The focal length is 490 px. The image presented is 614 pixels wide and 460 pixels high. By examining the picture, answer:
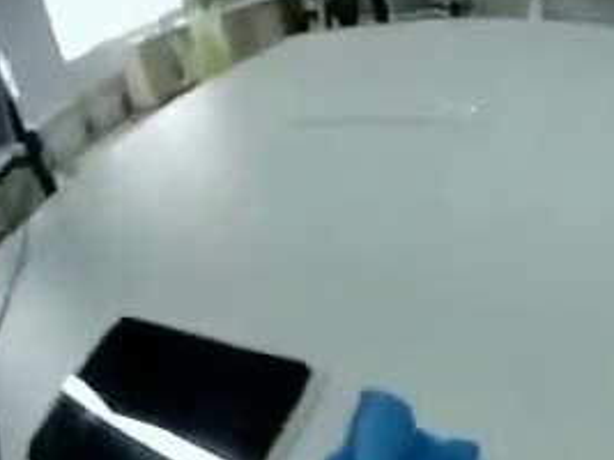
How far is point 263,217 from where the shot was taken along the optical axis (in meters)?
0.489

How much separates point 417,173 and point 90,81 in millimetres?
5244

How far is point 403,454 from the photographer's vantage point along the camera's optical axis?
21.1 centimetres

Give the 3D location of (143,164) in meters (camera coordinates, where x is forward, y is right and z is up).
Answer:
(0.788, -0.279, 0.118)

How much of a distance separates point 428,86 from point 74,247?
545 mm

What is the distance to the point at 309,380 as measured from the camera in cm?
29.1

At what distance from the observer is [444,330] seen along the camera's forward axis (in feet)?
0.964

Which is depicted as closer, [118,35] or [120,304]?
[120,304]

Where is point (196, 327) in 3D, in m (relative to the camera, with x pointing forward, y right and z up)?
(0.380, -0.091, -0.074)

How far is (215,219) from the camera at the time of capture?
52.0 centimetres

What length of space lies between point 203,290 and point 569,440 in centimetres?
31.5

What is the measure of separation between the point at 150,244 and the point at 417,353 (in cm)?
35.1

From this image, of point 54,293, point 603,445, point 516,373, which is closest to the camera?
point 603,445

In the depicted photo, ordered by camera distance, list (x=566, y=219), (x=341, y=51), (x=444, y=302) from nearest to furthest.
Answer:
(x=444, y=302)
(x=566, y=219)
(x=341, y=51)

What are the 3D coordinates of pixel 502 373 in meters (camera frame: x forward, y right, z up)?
(0.252, 0.111, -0.082)

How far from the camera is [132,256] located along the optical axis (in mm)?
524

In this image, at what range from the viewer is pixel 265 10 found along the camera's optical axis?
423.4 centimetres

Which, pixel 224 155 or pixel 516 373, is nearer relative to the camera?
pixel 516 373

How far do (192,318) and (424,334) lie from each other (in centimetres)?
19.6

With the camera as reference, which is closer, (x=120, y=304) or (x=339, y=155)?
(x=120, y=304)

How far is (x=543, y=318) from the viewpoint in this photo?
27.4 cm

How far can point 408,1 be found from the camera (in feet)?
7.796

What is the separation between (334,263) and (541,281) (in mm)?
162
